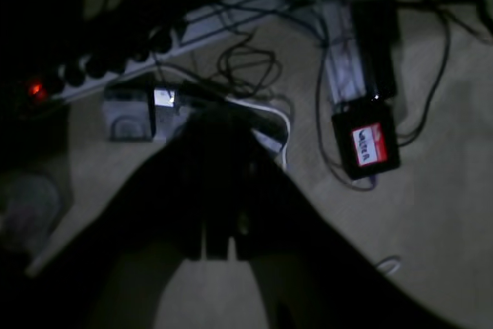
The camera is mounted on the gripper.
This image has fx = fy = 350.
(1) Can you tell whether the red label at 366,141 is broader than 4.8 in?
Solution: No.
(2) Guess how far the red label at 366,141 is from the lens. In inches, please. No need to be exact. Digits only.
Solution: 25
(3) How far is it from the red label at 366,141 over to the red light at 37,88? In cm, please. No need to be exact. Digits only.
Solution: 59
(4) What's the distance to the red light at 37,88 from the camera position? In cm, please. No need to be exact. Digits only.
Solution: 61
